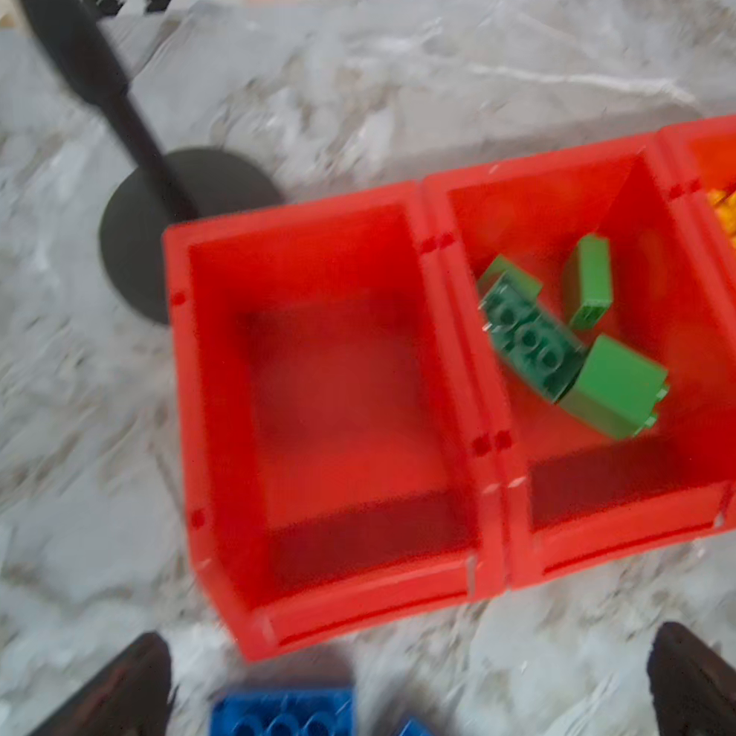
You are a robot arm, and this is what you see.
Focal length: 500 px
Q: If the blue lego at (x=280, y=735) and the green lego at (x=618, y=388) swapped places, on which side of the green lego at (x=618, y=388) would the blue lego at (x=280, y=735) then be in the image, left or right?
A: right
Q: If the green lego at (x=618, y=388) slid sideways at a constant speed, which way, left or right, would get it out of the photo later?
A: left
